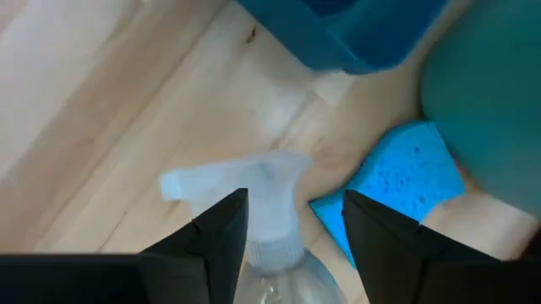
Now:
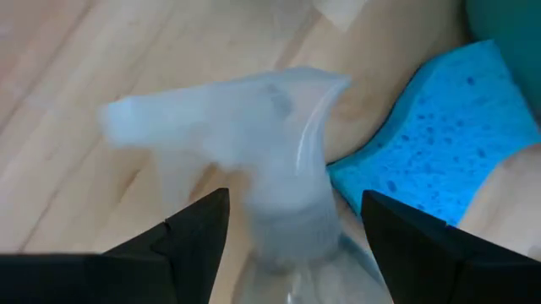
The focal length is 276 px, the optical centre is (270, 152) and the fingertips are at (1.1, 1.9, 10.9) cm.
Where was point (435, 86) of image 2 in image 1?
[392, 152]
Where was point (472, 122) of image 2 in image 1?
[417, 178]
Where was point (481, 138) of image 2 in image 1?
[423, 190]
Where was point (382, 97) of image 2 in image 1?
[356, 154]
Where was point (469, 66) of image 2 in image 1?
[417, 139]
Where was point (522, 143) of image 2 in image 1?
[451, 195]
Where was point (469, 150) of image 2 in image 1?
[413, 197]
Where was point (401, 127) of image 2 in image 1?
[366, 180]
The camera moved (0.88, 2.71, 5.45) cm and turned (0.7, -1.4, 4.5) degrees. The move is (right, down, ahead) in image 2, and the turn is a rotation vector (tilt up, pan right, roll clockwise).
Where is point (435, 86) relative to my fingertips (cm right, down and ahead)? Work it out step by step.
In image 1: (392, 152)
Lens distortion: small
Corrected for the turn = (392, 152) rotated by (-0.7, 1.4, -4.5) degrees = (400, 145)
Parallax in y = 145 - 86 = 59 px
Pixels from centre = 145 - 152 = -7 px
Depth = (focal length * move down - pixels from centre * move ahead) / parallax = (276 * 2.71 - (-7) * 5.45) / 59 = (747.96 - (-38.15)) / 59 = 786.11 / 59 = 13.3 cm
Right of the camera = (x - centre x) * depth / focal length = (435 - 270) * 13.3 / 276 = 8.0 cm
Down from the camera = (y - centre y) * depth / focal length = (86 - 152) * 13.3 / 276 = -3.2 cm
Offset = (right, down, depth) - fingertips = (8.0, -3.2, 13.3) - (1.1, 1.9, 10.9) = (6.9, -5.1, 2.4) cm
Is that point where the fingertips would close? no
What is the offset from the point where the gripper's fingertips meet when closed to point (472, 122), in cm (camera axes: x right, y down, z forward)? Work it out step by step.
In image 1: (417, 178)
Lens distortion: small
Corrected for the turn = (417, 178) rotated by (-0.7, 1.4, -4.5) degrees = (428, 170)
Parallax in y = 170 - 122 = 48 px
Pixels from centre = 170 - 152 = 18 px
Depth = (focal length * move down - pixels from centre * move ahead) / parallax = (276 * 2.71 - 18 * 5.45) / 48 = (747.96 - 98.1) / 48 = 649.86 / 48 = 13.5 cm
Right of the camera = (x - centre x) * depth / focal length = (472 - 270) * 13.5 / 276 = 9.9 cm
Down from the camera = (y - centre y) * depth / focal length = (122 - 152) * 13.5 / 276 = -1.5 cm
Offset = (right, down, depth) - fingertips = (9.9, -1.5, 13.5) - (1.1, 1.9, 10.9) = (8.8, -3.4, 2.6) cm
Is that point where the fingertips would close? no
